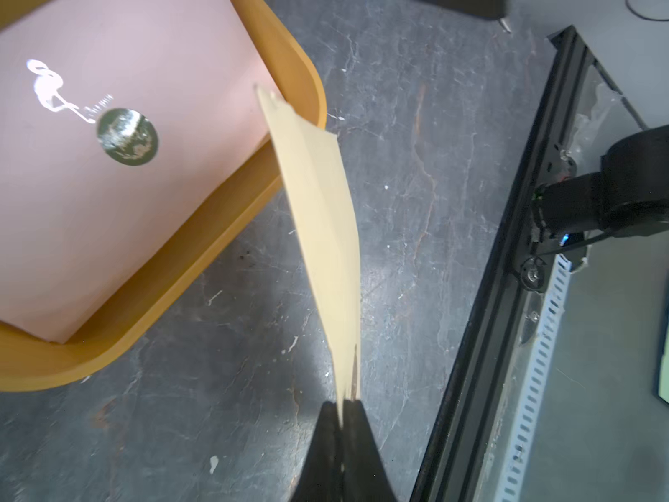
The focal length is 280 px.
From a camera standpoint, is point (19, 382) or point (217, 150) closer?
point (19, 382)

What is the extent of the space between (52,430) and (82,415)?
0.016 m

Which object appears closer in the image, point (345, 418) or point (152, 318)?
point (345, 418)

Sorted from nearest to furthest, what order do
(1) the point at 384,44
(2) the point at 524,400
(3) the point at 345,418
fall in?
(3) the point at 345,418 < (1) the point at 384,44 < (2) the point at 524,400

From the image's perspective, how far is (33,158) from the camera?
164 mm

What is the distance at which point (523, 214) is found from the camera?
36.5cm

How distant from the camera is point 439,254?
0.311m

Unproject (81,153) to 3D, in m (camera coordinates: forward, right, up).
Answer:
(0.173, -0.152, 0.055)

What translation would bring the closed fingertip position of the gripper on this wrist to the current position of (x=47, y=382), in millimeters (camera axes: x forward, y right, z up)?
(37, -135, -6)

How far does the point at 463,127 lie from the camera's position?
0.343 metres

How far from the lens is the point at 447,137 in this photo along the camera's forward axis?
1.088 ft

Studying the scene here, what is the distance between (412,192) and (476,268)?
118 millimetres

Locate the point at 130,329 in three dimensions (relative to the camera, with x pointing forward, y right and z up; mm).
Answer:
(147, -105, -38)

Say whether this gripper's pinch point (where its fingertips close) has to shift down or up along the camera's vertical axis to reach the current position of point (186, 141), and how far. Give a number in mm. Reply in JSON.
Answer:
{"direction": "up", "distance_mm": 124}

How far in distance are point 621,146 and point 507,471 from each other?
14.09 inches

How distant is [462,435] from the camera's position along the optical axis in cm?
30.1

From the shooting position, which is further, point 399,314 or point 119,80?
point 399,314

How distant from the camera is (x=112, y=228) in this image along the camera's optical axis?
0.606 feet

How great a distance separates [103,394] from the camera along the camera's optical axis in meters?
0.193

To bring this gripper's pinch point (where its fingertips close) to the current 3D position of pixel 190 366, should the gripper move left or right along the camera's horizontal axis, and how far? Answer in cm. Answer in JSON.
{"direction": "left", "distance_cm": 11.0}

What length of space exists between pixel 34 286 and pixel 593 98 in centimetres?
72.9

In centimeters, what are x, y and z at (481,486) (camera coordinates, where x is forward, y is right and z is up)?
(30.2, 16.1, -24.1)

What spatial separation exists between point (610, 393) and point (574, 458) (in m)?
0.118

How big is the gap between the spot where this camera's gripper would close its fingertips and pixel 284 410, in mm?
164

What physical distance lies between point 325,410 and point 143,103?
0.209 metres

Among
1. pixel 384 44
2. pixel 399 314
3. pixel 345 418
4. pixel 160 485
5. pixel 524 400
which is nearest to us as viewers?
pixel 345 418

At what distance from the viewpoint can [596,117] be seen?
0.461 m
